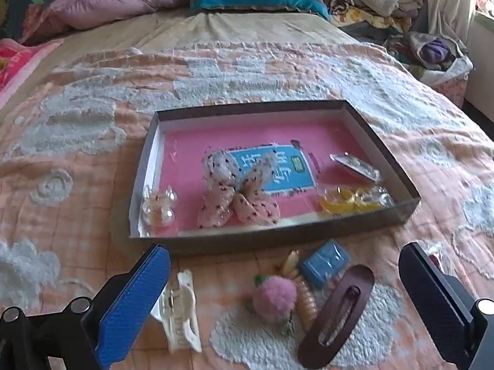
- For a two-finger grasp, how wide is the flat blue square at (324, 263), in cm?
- 3.1 centimetres
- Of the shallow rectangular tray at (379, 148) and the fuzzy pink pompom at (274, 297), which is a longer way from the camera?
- the shallow rectangular tray
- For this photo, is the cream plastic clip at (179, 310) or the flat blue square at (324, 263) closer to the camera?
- the cream plastic clip
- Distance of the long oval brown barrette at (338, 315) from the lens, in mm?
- 214 millimetres
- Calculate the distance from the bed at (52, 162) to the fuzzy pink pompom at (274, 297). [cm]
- 37.0 centimetres
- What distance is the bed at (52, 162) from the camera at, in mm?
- 319 millimetres
